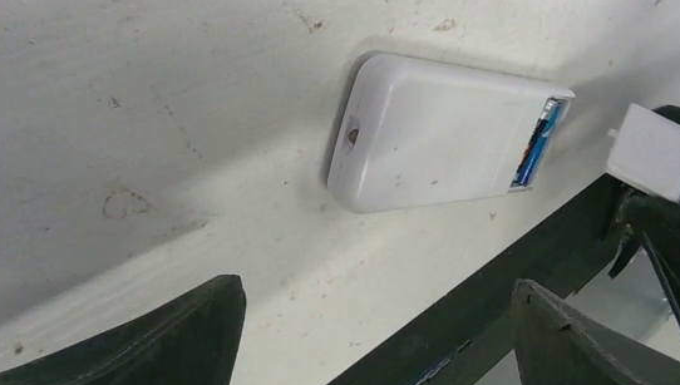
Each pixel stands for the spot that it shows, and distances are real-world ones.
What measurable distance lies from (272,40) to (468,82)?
73 mm

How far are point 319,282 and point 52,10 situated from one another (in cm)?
13.5

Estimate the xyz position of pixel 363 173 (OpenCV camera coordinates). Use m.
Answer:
(0.008, -0.006, 0.177)

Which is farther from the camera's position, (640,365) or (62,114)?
(62,114)

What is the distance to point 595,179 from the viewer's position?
35.7 centimetres

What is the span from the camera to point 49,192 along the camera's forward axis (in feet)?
0.452

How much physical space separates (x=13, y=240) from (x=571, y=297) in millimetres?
425

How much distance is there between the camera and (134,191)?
0.152 metres

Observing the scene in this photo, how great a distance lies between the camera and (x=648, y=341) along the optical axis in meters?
0.820

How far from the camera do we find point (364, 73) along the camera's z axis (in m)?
0.175

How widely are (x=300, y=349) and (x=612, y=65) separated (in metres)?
0.226

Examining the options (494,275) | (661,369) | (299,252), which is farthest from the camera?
(494,275)

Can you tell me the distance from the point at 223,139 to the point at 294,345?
0.107m

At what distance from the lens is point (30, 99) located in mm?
126

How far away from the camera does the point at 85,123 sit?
13.5 centimetres

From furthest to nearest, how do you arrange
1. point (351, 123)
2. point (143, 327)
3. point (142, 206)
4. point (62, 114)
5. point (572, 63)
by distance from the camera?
point (572, 63) → point (351, 123) → point (142, 206) → point (62, 114) → point (143, 327)

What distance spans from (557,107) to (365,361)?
6.20 inches

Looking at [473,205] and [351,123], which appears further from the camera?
[473,205]

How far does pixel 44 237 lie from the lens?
0.143 metres

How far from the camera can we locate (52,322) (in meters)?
0.155

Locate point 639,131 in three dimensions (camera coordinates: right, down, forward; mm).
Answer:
(134, -28, 233)

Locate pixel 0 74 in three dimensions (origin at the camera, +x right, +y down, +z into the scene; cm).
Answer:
(-7.0, -2.4, 12.1)

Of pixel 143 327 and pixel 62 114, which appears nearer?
pixel 143 327
